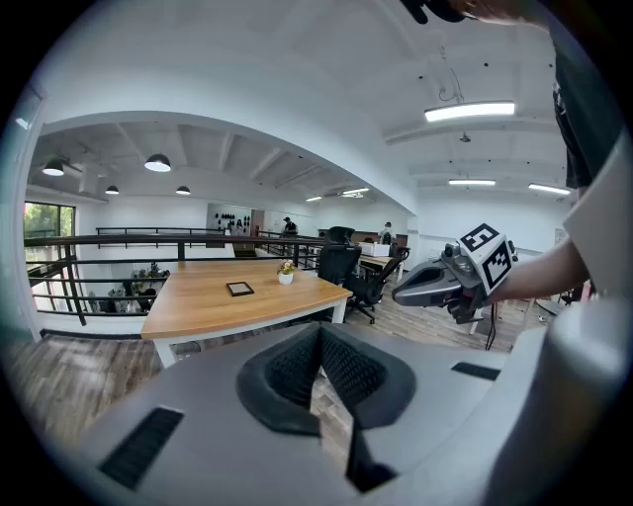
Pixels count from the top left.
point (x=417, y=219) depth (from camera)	458.4 centimeters
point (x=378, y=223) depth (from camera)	530.2 centimeters
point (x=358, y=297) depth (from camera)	176.4 centimeters
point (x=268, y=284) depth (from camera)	87.2 centimeters
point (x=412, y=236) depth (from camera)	468.3 centimeters
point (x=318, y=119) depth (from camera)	176.6 centimeters
